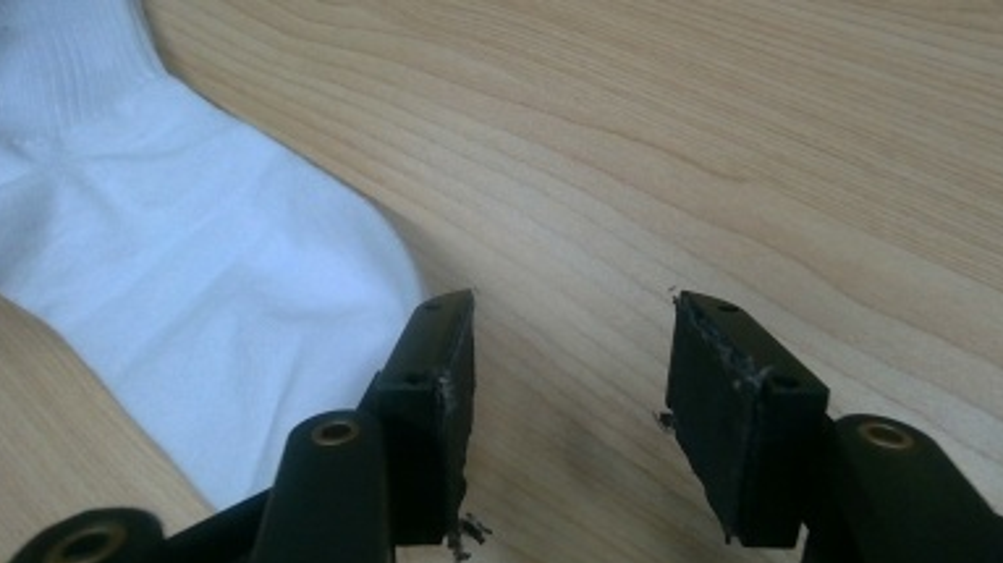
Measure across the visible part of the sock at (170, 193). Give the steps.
True span ≈ 8.4 cm
Edge pixels: (48, 324), (238, 121)
Span in pixels = √((238 − 48)² + (324 − 121)²) = 278 px
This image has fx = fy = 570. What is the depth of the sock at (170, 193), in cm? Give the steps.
Distance = focal length × true span / span in pixels = 570 × 8.4 / 278 = 17.2 cm
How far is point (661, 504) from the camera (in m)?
0.130
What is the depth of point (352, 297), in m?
0.152
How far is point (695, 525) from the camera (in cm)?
12.7
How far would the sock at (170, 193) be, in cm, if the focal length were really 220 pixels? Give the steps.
Distance = focal length × true span / span in pixels = 220 × 8.4 / 278 = 6.6 cm
